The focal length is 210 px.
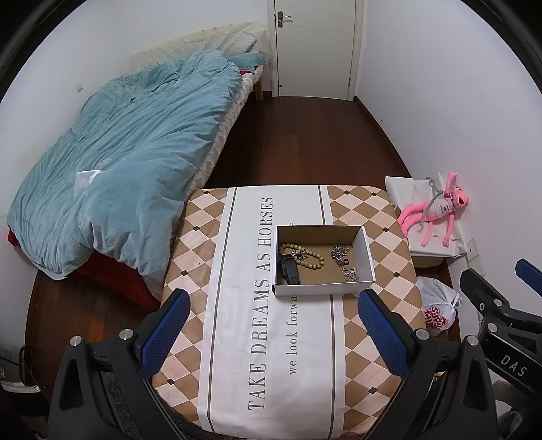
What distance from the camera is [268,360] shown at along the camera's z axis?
0.322 metres

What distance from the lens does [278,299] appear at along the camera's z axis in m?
0.390

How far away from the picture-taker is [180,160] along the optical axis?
497mm

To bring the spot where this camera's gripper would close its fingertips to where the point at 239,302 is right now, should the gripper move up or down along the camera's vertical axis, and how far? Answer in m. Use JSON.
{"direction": "down", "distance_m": 0.108}

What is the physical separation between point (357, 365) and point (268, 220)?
37.5 centimetres

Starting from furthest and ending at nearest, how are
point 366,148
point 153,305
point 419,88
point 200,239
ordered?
1. point 366,148
2. point 419,88
3. point 153,305
4. point 200,239

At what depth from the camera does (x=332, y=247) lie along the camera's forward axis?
0.446m

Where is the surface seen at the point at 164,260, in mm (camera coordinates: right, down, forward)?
(-242, 69, 416)

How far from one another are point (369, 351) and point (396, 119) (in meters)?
1.548

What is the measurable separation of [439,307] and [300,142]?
4.479ft

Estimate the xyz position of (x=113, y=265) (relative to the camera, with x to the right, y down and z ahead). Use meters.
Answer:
(-0.444, 0.098, 0.448)

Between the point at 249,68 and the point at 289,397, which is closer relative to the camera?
the point at 289,397

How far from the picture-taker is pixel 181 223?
0.500 m

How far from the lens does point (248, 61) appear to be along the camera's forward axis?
1.255m

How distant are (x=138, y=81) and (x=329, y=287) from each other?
6.760 ft

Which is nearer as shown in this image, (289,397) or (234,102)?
(289,397)

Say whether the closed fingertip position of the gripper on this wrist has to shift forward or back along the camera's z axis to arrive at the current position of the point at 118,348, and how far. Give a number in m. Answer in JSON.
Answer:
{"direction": "back", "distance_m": 0.076}

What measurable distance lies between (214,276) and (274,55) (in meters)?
2.226

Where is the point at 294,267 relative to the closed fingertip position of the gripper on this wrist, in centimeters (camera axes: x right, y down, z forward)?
(3.9, 3.3, 24.1)

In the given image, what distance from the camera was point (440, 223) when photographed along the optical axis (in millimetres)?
739

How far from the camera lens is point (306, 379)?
299 mm

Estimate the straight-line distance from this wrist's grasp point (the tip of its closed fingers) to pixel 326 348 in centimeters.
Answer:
28.8

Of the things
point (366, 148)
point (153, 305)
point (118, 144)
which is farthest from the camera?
point (366, 148)

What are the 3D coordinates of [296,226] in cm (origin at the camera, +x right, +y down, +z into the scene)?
(4.7, -0.6, 40.2)

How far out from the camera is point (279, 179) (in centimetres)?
122.8

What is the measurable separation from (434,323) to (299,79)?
238.1 centimetres

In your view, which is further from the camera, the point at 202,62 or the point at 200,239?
the point at 202,62
